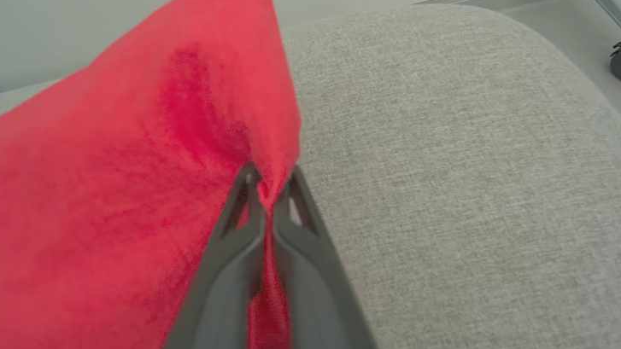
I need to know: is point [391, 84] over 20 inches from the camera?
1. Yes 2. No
2. No
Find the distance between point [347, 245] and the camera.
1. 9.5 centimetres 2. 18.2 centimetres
2. 18.2 centimetres
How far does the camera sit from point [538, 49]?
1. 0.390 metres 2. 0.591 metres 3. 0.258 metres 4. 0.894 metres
3. 0.258 metres
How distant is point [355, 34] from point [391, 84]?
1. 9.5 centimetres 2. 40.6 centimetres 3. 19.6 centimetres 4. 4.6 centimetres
4. 4.6 centimetres
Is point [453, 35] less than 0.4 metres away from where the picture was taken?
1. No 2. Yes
2. Yes
